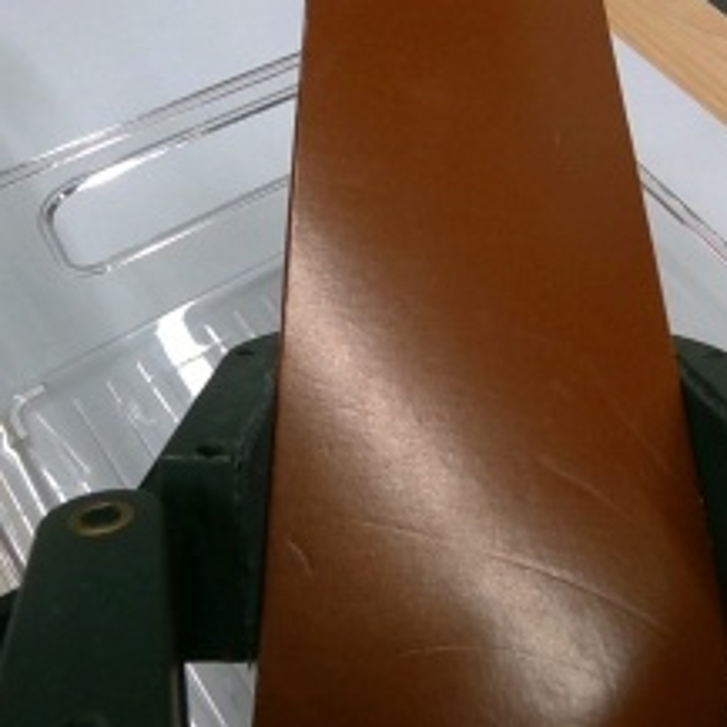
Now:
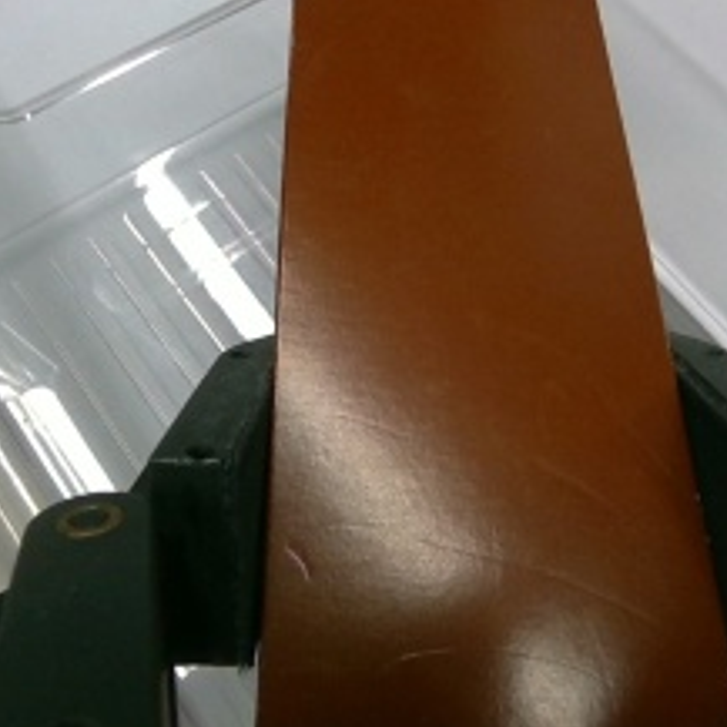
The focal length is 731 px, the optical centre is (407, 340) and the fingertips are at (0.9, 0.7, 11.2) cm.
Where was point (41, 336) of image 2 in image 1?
[93, 443]
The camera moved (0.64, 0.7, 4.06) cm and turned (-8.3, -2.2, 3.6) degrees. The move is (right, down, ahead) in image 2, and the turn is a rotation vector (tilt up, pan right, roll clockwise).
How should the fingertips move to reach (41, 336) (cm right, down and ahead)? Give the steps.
Same point in image 1: (93, 443)
Lens distortion: small
Without the rotation = (93, 443) rotated by (8.3, 2.2, -3.6) degrees = (133, 354)
Disparity in x = 133 - 41 = 92 px
Pixels from centre = 133 - 407 = -274 px
Depth = (focal length · move right - pixels from centre · move ahead) / disparity = (731 · 0.64 - (-274) · 4.06) / 92 = (467.84 - (-1112.44)) / 92 = 1580.28 / 92 = 17.2 cm
Right of the camera = (x - centre x) · depth / focal length = (41 - 407) · 17.2 / 731 = -8.6 cm
Down from the camera = (y - centre y) · depth / focal length = (336 - 340) · 17.2 / 731 = -0.1 cm
Offset = (right, down, depth) - fingertips = (-8.6, -0.1, 17.2) - (0.9, 0.7, 11.2) = (-9.5, -0.8, 6.0) cm
Would the fingertips close on that exact spot? no
